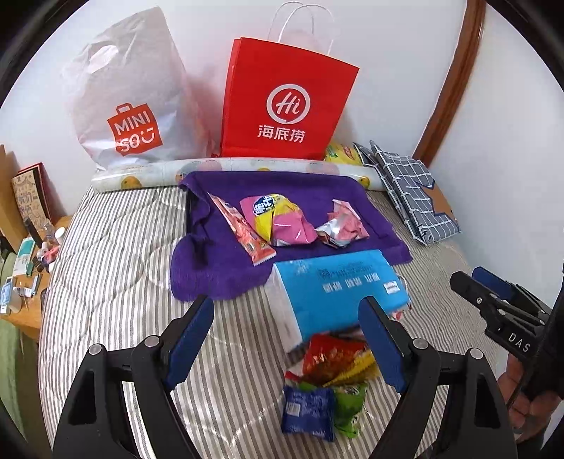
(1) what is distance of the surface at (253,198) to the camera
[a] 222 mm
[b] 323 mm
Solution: [b]
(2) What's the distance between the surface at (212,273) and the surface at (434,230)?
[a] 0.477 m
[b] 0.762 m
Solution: [a]
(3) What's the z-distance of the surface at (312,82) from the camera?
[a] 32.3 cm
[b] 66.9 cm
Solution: [a]
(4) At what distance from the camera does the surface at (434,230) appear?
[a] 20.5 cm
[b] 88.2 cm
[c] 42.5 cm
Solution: [c]
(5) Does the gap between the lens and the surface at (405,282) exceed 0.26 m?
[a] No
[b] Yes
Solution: [b]
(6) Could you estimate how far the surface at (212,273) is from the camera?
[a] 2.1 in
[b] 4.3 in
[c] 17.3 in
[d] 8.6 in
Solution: [d]
